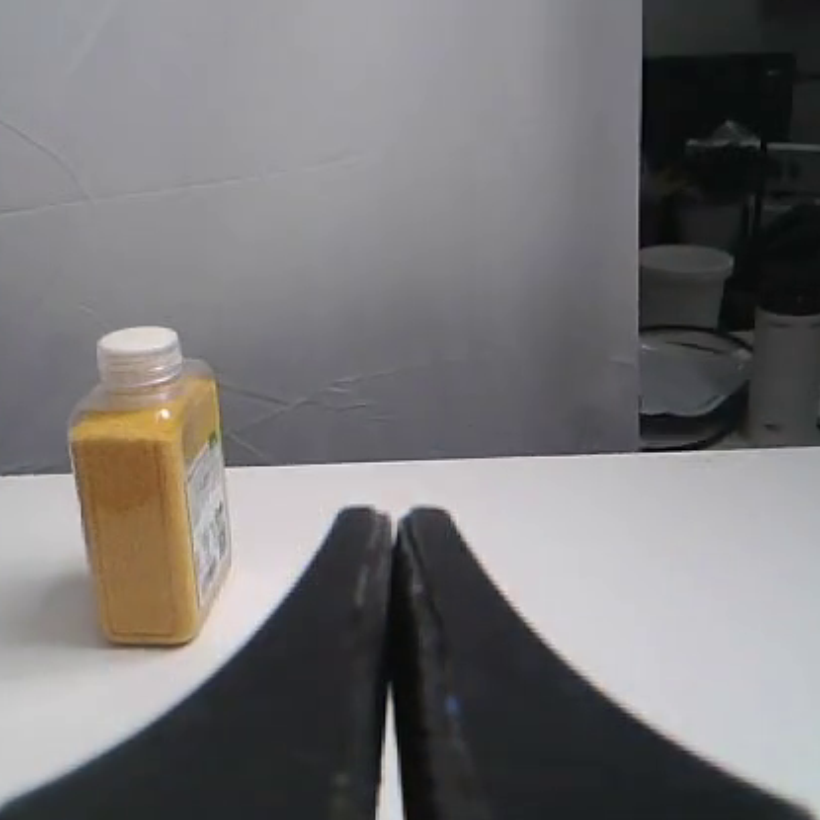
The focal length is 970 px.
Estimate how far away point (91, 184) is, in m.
0.868
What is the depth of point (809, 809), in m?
0.397
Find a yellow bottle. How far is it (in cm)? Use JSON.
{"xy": [149, 494], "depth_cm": 47.7}
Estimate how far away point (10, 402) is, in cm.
94.1
